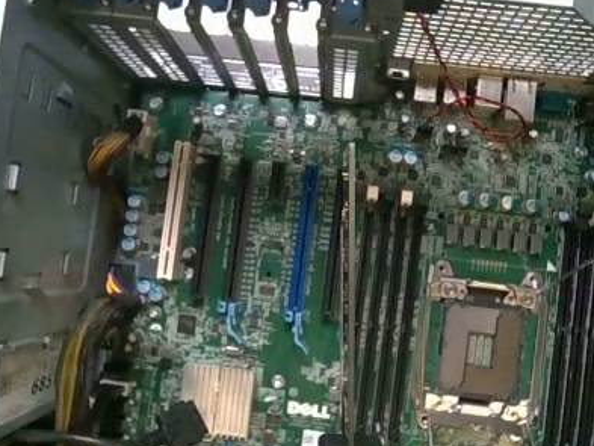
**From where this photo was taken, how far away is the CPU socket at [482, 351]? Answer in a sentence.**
Judging by eye, the CPU socket at [482, 351] is 36.3 cm from the camera.

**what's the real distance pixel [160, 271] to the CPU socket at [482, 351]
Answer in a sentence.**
The CPU socket at [482, 351] lies at a distance from pixel [160, 271] of about 20.4 cm.

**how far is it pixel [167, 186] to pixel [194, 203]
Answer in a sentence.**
The distance of pixel [167, 186] from pixel [194, 203] is about 2.0 cm.

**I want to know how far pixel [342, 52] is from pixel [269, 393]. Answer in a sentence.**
The distance of pixel [342, 52] from pixel [269, 393] is about 21.0 cm.

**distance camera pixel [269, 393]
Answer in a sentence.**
The range from the camera to pixel [269, 393] is 37.0 cm.

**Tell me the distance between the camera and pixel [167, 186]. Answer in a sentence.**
The camera is separated from pixel [167, 186] by 37.9 cm.

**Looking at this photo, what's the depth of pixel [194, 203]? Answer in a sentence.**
Pixel [194, 203] is at a depth of 38.0 cm.

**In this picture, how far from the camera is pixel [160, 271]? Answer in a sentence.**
Looking through the camera, pixel [160, 271] is about 36.4 cm away.

